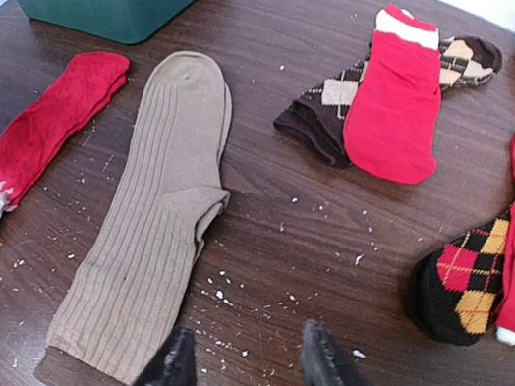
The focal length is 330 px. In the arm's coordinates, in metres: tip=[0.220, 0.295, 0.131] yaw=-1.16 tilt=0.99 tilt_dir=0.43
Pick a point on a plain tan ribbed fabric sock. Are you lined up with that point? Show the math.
Plain tan ribbed fabric sock: at (118, 310)
Going straight down, the gripper lands at: (254, 350)
Offset right in the picture ~ -0.094 m
Offset up in the picture ~ 0.024 m
Picture right, in the arm's axes = (cos(yaw), sin(yaw)) = (cos(-1.16), sin(-1.16)) = (0.399, -0.917)
Picture up, in the arm's axes = (-sin(yaw), cos(yaw)) = (0.917, 0.399)
Move = offset right * picture right + offset up * picture up = -0.094 * (0.399, -0.917) + 0.024 * (0.917, 0.399) = (-0.015, 0.096) m
Target = tip + move = (0.220, 0.295) + (-0.015, 0.096) = (0.205, 0.391) m
Distance to move = sqrt((-0.015)**2 + 0.096**2) = 0.097 m
Lined up (within 0.02 m)? 0.097 >= 0.02, so no
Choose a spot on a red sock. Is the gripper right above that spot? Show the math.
Red sock: at (391, 119)
Going straight down, the gripper lands at: (254, 350)
Offset right in the picture ~ 0.127 m
Offset up in the picture ~ 0.178 m
Picture right, in the arm's axes = (cos(yaw), sin(yaw)) = (cos(-1.16), sin(-1.16)) = (0.399, -0.917)
Picture up, in the arm's axes = (-sin(yaw), cos(yaw)) = (0.917, 0.399)
Move = offset right * picture right + offset up * picture up = 0.127 * (0.399, -0.917) + 0.178 * (0.917, 0.399) = (0.214, -0.045) m
Target = tip + move = (0.220, 0.295) + (0.214, -0.045) = (0.434, 0.250) m
Distance to move = sqrt(0.214**2 + (-0.045)**2) = 0.219 m
Lined up (within 0.02 m)? 0.219 >= 0.02, so no
